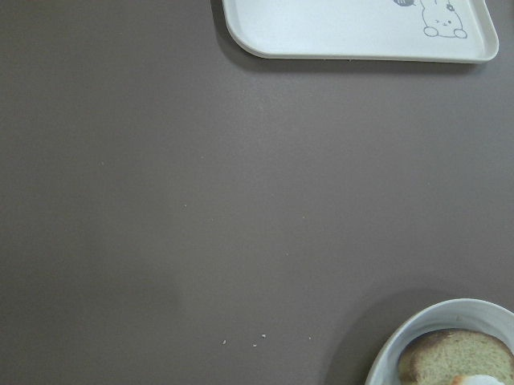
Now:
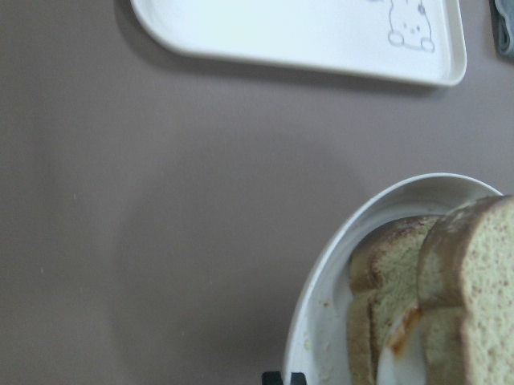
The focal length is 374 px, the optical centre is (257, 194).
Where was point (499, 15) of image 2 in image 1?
out of view
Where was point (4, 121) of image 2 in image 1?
[152, 109]
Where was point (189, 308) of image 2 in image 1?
[289, 240]
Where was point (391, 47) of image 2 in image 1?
[428, 38]
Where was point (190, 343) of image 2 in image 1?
[293, 267]
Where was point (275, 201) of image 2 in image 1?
[346, 160]
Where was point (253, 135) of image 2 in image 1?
[322, 110]
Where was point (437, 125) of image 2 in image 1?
[481, 96]
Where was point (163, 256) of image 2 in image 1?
[265, 200]
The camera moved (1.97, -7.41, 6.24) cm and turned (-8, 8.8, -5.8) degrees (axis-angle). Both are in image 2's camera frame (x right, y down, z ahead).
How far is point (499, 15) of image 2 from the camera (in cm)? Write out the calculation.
In image 1: out of view, so can't triangulate
Depth ~ 40.6 cm
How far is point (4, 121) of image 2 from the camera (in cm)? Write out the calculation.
In image 1: (152, 109)
Lens distortion: small
With the camera's turn undone = (152, 109) rotated by (8, -8.8, 5.8) degrees = (93, 31)
Shift in y = 31 - 121 = -90 px
Pixels from centre = 31 - 194 = -163 px
Depth = (focal length * move down - pixels from centre * move ahead) / shift = (374 * (-7.41) - (-163) * 6.24) / (-90) = (-2771.34 - (-1017.12)) / (-90) = -1754.22 / (-90) = 19.5 cm
